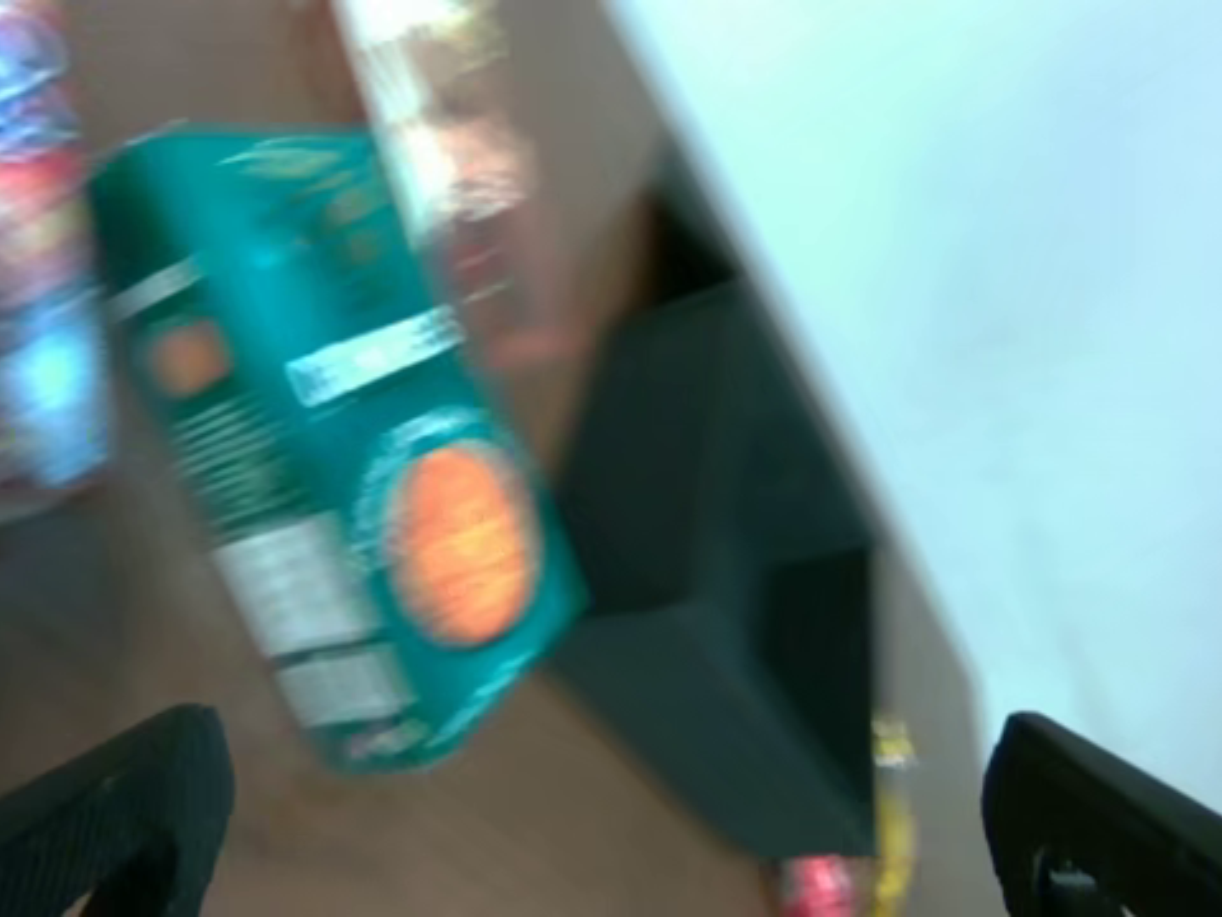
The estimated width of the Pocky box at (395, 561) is 8 centimeters.
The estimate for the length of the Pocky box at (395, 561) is 16 centimeters.
